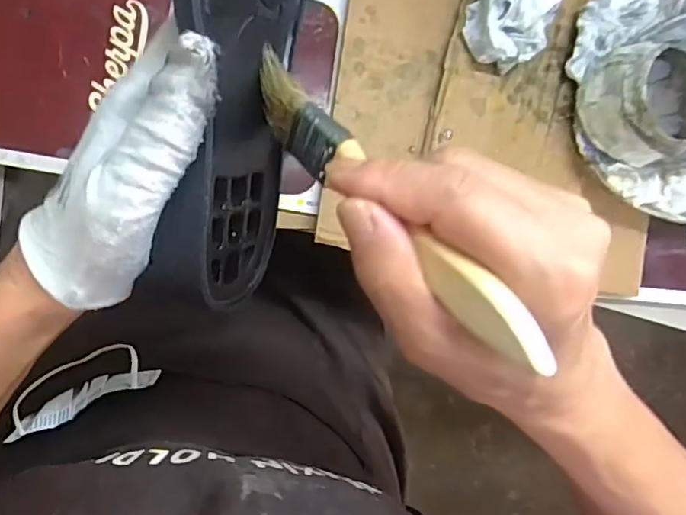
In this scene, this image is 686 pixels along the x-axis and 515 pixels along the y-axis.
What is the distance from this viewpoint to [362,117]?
1.290 feet

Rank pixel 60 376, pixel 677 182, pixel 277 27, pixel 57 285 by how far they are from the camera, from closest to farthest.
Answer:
1. pixel 57 285
2. pixel 277 27
3. pixel 60 376
4. pixel 677 182

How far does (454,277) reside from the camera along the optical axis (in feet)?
0.580

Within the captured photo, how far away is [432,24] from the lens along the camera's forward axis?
1.360ft

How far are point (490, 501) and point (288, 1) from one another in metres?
1.237

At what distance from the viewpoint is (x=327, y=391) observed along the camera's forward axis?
1.354ft

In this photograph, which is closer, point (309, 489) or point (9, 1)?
point (309, 489)

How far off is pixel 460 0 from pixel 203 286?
0.313m

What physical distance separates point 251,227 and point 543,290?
120mm

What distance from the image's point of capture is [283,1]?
9.03 inches

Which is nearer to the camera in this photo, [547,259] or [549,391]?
[547,259]

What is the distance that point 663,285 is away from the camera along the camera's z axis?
487 millimetres

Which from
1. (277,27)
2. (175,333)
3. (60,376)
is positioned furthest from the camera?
(175,333)

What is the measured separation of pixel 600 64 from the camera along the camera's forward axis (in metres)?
0.417

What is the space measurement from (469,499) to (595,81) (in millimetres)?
1082

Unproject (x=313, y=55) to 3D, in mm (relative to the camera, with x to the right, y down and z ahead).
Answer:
(-22, -141, 397)

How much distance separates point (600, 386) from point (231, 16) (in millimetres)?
199

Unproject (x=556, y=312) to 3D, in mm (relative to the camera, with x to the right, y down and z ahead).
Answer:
(60, 16, 172)

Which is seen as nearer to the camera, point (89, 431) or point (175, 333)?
point (89, 431)

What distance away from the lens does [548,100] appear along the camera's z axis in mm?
435

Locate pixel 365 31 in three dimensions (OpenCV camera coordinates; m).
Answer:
(0.013, -0.154, 0.395)

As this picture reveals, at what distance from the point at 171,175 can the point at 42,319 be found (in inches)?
3.87

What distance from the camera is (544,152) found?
1.432ft
